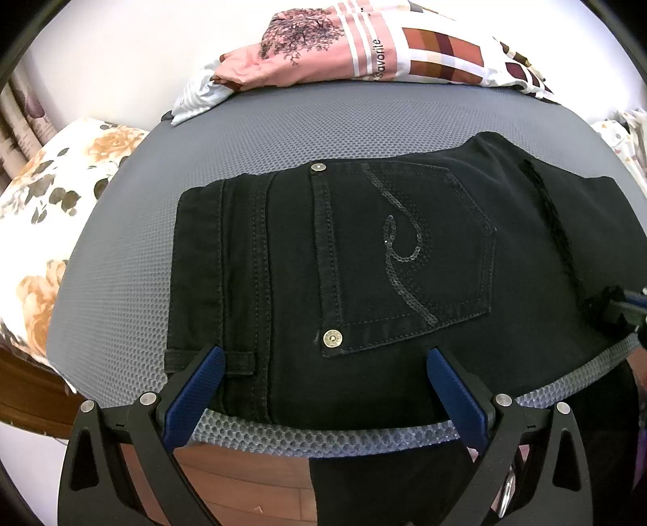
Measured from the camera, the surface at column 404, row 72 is 30.5cm away.
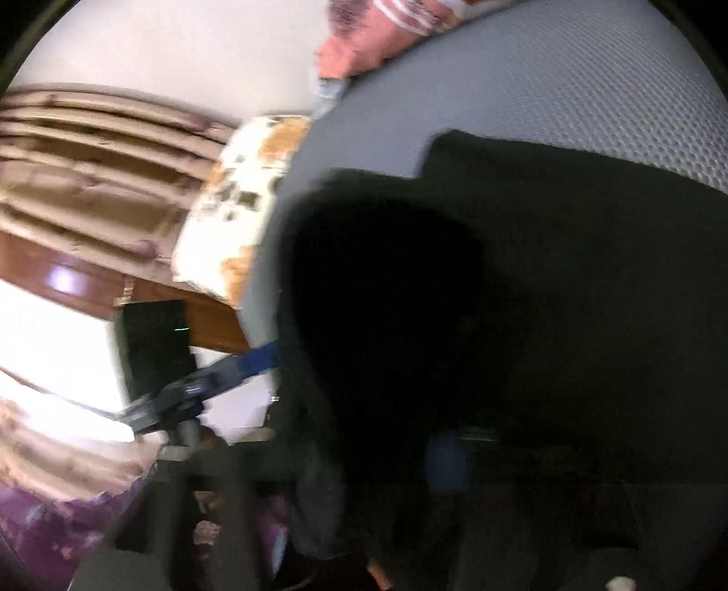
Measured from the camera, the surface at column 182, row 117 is 75.6cm away.
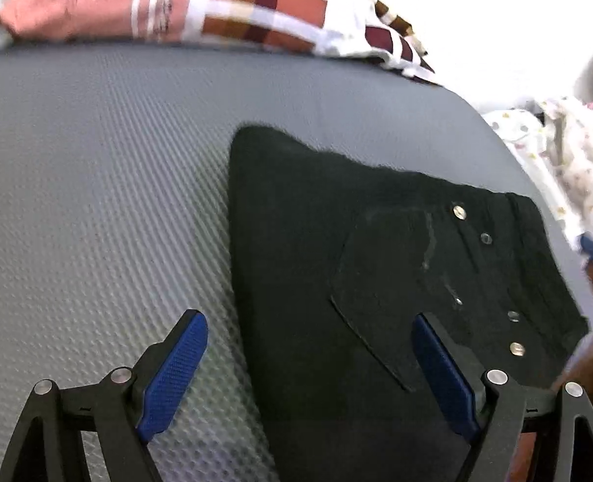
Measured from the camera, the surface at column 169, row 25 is 27.9cm away.
